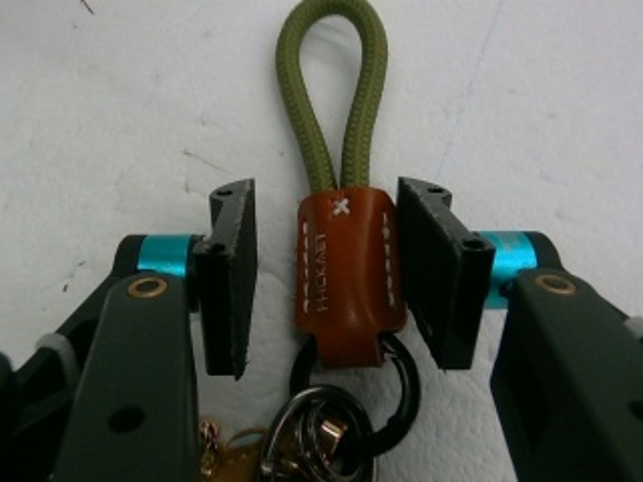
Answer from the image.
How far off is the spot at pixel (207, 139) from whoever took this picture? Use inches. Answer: About 4.6 in.
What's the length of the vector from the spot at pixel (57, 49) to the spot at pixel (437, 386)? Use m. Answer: About 0.138 m.
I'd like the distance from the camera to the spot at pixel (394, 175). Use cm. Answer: About 11.7 cm.
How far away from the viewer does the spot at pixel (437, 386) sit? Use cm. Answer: About 9.8 cm.
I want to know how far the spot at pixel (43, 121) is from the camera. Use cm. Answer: About 11.3 cm.
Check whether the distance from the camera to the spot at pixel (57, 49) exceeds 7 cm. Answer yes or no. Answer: Yes.
